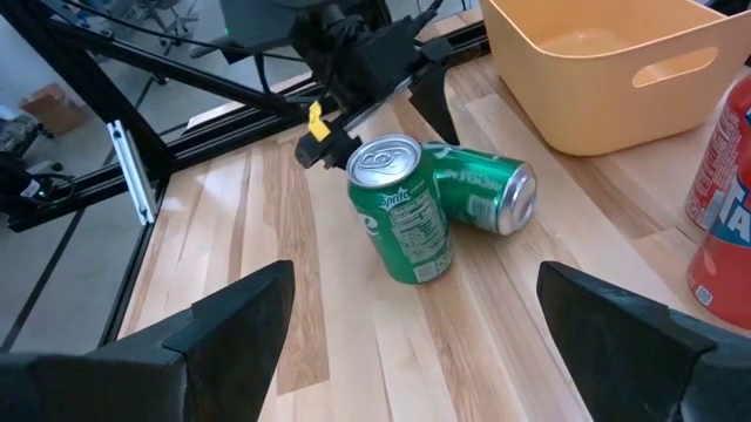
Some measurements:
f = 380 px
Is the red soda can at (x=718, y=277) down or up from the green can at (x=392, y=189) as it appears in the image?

Down

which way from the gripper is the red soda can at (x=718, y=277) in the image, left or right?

Right

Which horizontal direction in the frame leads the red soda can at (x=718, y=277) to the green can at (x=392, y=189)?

Left

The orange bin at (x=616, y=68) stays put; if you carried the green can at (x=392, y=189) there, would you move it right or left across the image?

Right

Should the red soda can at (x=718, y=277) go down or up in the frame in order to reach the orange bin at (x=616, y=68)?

Up

